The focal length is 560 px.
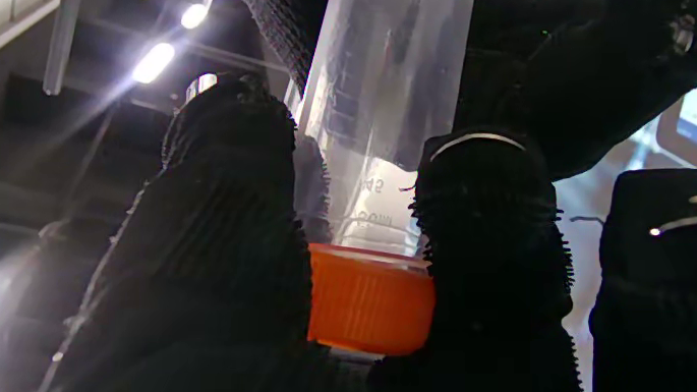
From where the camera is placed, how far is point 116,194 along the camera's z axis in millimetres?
3977

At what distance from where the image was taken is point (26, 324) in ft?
9.726

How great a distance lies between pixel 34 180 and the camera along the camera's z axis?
3.907m

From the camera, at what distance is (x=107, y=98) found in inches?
179.52

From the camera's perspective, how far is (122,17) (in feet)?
15.622

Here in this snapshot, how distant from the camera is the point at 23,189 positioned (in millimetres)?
3750

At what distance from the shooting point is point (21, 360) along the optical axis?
109.37 inches

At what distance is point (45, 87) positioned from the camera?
126.6cm
